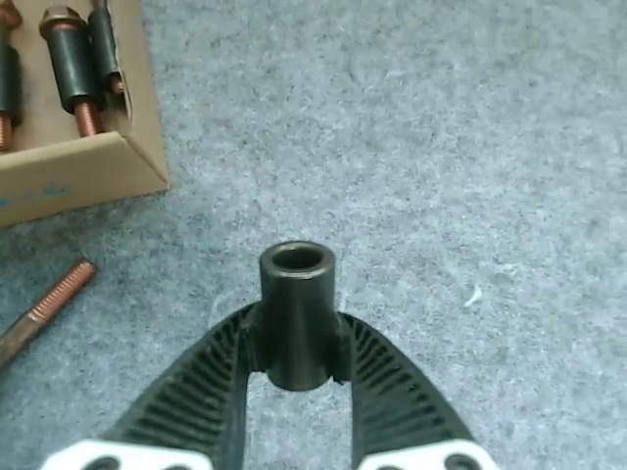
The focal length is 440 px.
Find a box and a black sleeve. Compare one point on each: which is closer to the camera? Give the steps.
Box: pixel (69, 181), depth ≈ 16.8 cm
Black sleeve: pixel (297, 283), depth ≈ 10.2 cm
Compare the depths: 10.2 < 16.8
Closer: black sleeve
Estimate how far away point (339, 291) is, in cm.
19.4
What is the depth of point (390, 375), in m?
0.098
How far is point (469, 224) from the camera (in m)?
0.202
